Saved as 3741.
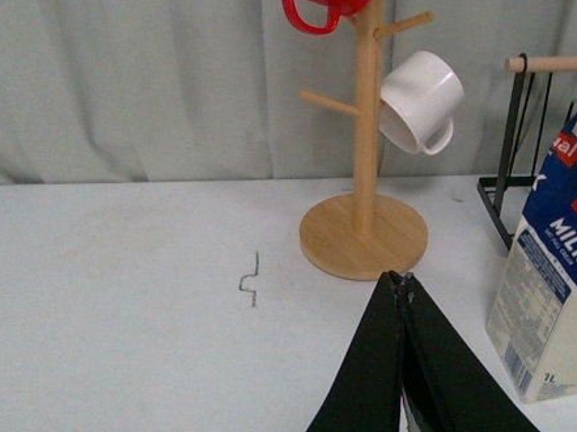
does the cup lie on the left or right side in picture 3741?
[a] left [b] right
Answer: b
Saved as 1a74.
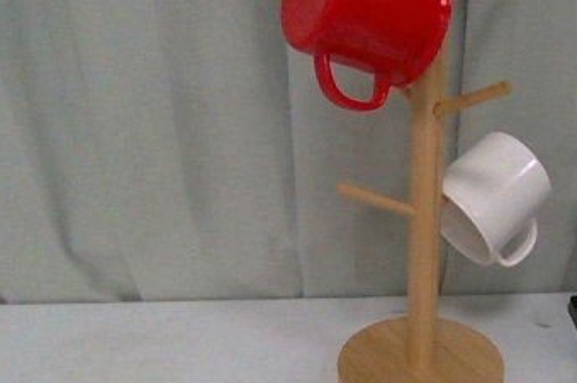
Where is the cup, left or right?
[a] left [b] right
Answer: b
